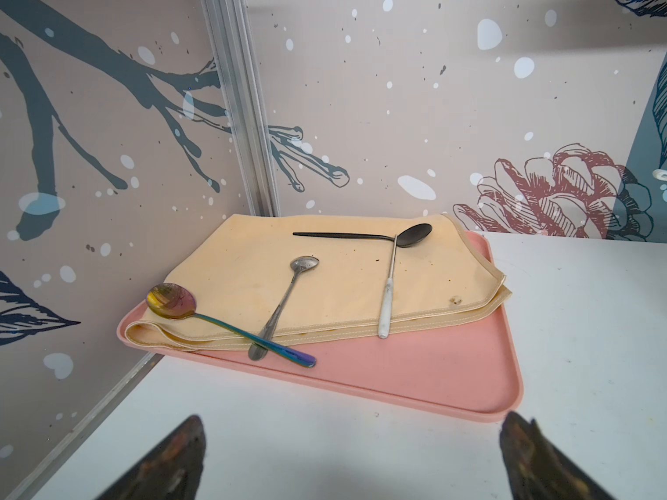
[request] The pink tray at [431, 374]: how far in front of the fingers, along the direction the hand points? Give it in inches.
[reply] Roughly 4.4 inches.
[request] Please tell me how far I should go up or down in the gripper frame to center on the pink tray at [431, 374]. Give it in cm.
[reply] It's 10.1 centimeters down.
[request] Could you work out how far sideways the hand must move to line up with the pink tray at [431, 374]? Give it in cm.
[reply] Roughly 6.7 centimeters to the right.
